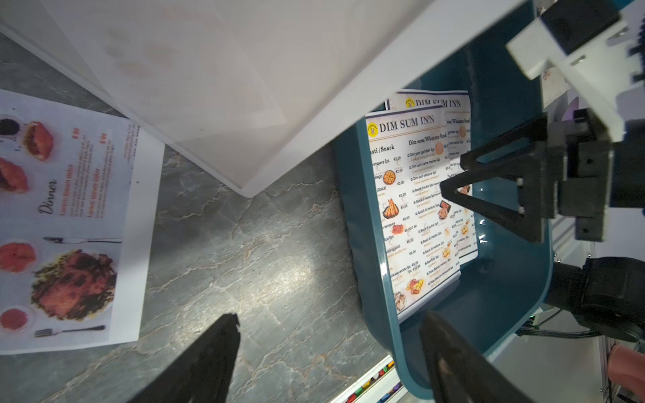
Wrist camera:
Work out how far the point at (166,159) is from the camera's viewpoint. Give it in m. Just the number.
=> 0.159
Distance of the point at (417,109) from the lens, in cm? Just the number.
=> 24.6
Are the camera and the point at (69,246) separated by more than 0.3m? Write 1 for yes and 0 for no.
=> 0
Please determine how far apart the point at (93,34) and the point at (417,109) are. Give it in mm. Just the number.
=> 251
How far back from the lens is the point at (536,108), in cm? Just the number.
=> 23.7
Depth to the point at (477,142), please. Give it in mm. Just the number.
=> 286
